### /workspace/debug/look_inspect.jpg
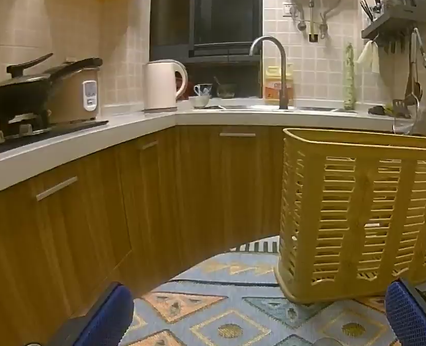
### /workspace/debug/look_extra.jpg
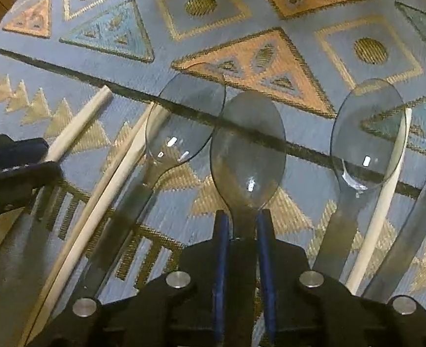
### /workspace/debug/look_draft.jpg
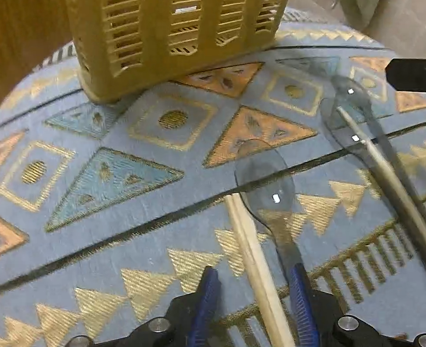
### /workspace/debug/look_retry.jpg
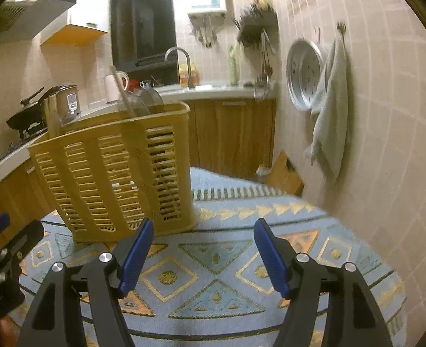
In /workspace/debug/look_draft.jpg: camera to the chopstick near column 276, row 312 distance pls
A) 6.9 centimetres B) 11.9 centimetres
B) 11.9 centimetres
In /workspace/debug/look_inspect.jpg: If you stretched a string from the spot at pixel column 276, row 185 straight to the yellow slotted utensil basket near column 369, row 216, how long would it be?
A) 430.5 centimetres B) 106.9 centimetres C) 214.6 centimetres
B) 106.9 centimetres
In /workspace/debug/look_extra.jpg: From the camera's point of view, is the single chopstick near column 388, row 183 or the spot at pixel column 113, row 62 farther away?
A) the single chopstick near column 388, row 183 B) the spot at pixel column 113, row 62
B) the spot at pixel column 113, row 62
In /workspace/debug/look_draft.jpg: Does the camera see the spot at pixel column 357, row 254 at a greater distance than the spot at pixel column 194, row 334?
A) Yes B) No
A) Yes
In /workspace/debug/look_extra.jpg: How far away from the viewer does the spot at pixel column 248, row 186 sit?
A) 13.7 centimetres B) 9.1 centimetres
A) 13.7 centimetres
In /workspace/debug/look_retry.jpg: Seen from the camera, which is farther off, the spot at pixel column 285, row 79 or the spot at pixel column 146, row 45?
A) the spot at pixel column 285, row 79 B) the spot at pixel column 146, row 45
B) the spot at pixel column 146, row 45
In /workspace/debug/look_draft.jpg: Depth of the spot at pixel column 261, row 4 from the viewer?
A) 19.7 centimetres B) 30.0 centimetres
A) 19.7 centimetres
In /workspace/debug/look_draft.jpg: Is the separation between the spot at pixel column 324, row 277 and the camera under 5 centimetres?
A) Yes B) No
B) No
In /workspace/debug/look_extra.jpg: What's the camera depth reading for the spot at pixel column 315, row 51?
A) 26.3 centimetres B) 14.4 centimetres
B) 14.4 centimetres
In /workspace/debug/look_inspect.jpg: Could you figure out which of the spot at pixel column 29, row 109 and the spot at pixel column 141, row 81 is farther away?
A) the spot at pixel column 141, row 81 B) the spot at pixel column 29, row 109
A) the spot at pixel column 141, row 81
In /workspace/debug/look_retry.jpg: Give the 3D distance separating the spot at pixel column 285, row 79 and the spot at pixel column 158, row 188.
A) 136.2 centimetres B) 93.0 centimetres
B) 93.0 centimetres
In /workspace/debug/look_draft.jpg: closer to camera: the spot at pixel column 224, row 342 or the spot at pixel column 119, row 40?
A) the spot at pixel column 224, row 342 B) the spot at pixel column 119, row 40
A) the spot at pixel column 224, row 342
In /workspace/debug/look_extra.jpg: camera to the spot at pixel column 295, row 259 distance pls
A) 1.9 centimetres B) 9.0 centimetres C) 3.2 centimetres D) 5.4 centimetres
B) 9.0 centimetres
